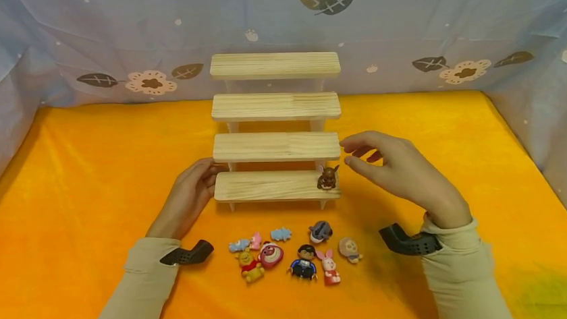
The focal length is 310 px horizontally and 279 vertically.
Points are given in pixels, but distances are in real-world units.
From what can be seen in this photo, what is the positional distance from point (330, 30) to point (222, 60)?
0.187m

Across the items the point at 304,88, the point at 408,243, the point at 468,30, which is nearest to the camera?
the point at 408,243

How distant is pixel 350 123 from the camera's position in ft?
2.156

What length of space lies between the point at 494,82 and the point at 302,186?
49.6cm

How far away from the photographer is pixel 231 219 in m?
0.525

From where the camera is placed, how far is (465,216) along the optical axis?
0.358m

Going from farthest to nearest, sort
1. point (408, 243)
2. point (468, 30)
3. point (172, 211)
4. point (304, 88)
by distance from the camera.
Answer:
point (304, 88) > point (468, 30) > point (172, 211) > point (408, 243)

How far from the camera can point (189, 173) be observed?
48.8 cm

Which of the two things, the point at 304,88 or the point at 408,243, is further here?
the point at 304,88

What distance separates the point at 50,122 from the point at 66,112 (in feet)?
0.123

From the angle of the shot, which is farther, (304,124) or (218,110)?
(304,124)

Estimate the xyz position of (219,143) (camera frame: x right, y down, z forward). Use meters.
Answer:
(-0.100, -0.029, 0.493)

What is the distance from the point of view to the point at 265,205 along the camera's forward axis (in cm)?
54.1

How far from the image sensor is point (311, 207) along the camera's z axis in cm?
54.5

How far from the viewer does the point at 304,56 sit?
484 millimetres

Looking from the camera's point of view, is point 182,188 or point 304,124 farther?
point 304,124

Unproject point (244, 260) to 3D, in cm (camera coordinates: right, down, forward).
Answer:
(-5.7, 16.4, 47.4)

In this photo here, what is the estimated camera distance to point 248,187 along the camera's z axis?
49.6cm

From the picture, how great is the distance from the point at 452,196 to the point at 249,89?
44.3 cm

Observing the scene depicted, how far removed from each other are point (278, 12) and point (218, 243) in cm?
40.9

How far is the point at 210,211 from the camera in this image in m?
0.535

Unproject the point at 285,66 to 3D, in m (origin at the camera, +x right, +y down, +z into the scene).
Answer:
(0.004, -0.159, 0.478)

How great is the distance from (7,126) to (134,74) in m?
0.226
